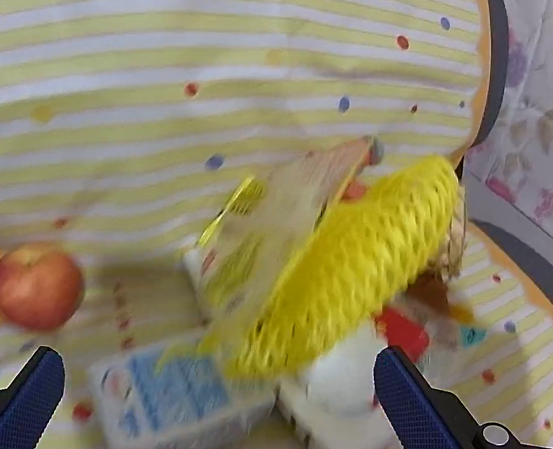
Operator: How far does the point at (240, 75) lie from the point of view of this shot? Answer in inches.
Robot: 11.4 inches
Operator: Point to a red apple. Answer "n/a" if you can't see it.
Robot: (37, 286)
